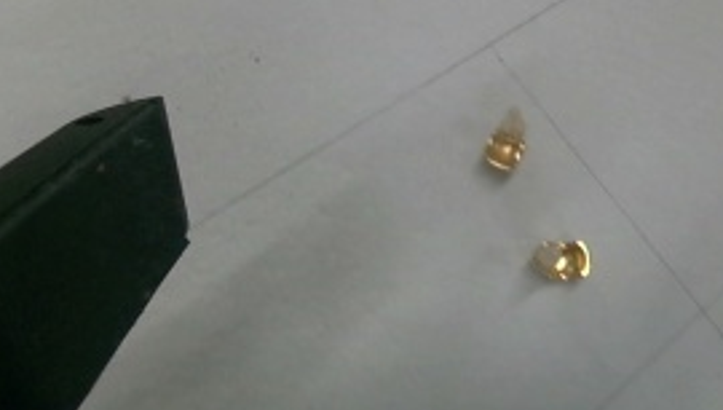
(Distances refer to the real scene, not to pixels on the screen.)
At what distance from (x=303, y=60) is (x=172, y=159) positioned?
3.00 inches

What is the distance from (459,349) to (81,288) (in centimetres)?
9.0

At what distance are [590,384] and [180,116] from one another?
4.74 inches

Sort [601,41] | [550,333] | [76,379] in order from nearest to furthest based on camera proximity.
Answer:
[76,379]
[550,333]
[601,41]

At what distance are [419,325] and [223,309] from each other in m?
0.045

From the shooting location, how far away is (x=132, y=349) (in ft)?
0.445

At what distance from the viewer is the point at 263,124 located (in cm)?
15.1

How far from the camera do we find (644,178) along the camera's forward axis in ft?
0.497

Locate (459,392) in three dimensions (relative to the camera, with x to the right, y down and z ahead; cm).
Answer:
(2.3, 4.3, 13.5)

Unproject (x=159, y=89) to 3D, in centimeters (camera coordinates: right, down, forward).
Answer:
(-5.1, -2.9, 15.2)

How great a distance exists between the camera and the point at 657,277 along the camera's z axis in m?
0.144

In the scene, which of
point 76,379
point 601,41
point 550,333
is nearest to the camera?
point 76,379

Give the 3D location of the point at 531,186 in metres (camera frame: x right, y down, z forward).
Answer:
(0.045, -0.005, 0.150)

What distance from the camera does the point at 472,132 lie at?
15.3cm

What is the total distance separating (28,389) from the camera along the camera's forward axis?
0.218 feet

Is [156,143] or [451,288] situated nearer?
[156,143]

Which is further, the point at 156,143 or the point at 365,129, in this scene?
the point at 365,129

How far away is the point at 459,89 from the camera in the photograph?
0.512 ft

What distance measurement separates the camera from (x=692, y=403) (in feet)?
0.448

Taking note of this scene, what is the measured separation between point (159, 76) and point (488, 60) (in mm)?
87

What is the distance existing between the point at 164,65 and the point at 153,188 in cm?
8.0

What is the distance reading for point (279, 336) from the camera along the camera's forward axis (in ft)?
0.451

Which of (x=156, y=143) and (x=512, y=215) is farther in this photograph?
(x=512, y=215)
